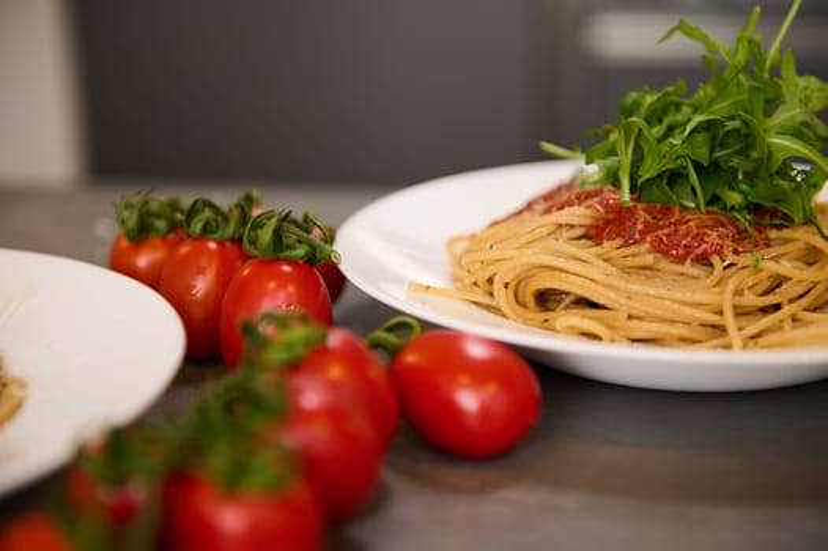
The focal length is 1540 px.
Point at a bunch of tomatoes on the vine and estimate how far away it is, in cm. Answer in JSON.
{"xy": [225, 263], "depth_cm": 57.5}
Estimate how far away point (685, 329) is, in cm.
57.3
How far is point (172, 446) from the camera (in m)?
0.399
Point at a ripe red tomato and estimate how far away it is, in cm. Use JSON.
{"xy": [466, 392], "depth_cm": 47.9}
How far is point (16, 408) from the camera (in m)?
0.473
